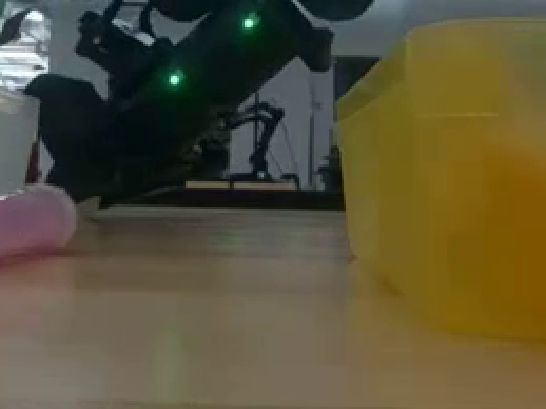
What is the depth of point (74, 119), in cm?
37.7
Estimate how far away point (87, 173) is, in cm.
39.0
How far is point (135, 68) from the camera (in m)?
0.439
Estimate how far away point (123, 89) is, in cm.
44.2
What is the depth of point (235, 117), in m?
0.457
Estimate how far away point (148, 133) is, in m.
0.435
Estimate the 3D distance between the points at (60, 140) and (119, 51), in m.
0.086
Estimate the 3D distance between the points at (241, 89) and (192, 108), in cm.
3.2
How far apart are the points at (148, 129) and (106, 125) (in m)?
0.045
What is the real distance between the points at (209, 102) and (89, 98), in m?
0.072
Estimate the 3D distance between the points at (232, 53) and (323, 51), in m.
0.057
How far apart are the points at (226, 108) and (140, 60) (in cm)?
6.4
